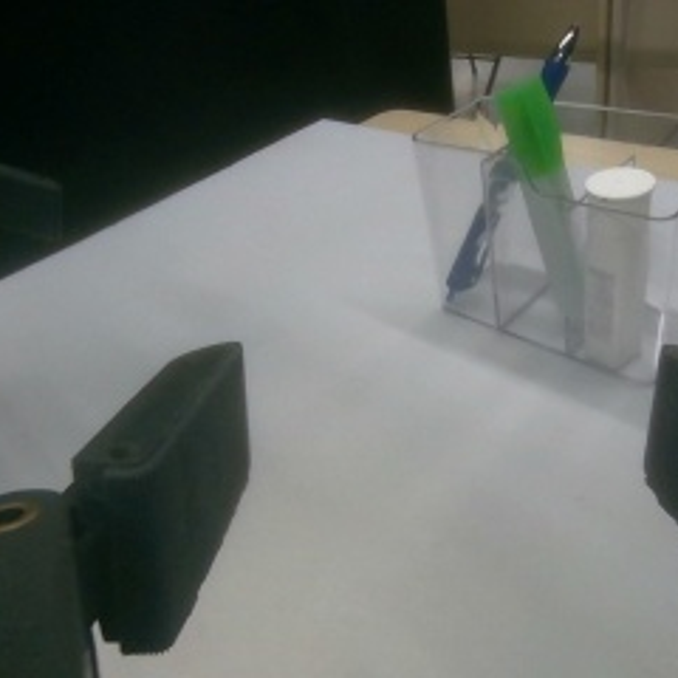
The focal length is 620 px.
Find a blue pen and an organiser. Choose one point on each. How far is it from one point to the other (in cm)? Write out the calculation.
Blue pen: at (464, 275), depth ≈ 32.1 cm
Organiser: at (574, 261), depth ≈ 26.2 cm
Offset in the image plane ≈ 4.0 cm
Depth offset = 32.1 - 26.2 = 5.9 cm
Straight-line distance = √(offset in the image plane² + depth offset²) = √(4.0² + 5.9²) = 7.1 cm
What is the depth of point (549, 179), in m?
0.28
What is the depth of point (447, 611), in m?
0.21
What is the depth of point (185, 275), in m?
0.43
